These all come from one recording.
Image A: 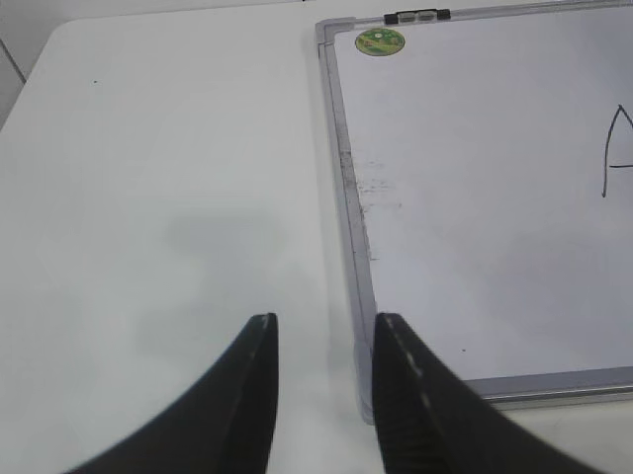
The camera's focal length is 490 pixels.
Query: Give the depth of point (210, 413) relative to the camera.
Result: 7cm
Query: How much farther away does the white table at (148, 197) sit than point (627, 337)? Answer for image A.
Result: 10cm
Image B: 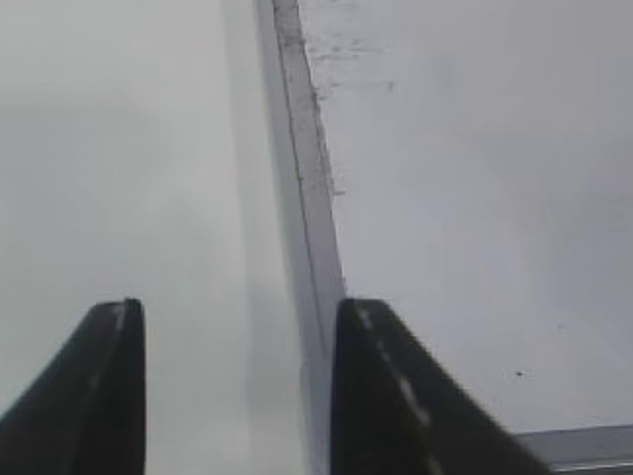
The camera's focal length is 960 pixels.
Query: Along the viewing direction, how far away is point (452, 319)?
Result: 35cm
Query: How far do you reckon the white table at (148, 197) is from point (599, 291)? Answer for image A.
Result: 36cm
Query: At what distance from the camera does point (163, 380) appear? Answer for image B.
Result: 33cm
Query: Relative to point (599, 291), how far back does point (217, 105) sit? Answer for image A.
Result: 16cm
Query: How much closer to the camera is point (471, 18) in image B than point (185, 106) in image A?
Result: 8cm
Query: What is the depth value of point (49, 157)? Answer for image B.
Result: 38cm
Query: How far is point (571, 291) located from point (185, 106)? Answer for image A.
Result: 39cm
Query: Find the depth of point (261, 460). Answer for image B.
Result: 32cm
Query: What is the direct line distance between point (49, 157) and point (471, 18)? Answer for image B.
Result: 19cm
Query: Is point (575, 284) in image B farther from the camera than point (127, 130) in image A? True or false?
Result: false
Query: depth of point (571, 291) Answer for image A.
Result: 34cm
